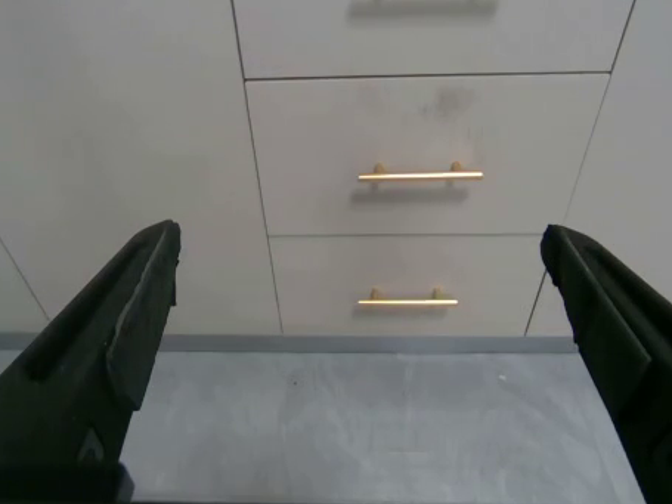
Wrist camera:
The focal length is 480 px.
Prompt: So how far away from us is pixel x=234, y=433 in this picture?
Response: ~30.5 inches

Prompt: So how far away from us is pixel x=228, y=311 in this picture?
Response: ~32.2 inches

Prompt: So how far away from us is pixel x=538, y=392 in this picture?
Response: ~32.4 inches

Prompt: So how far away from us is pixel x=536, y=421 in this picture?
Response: ~30.8 inches

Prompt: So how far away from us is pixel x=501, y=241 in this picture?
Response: ~28.5 inches

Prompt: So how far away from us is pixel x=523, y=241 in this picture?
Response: ~28.5 inches

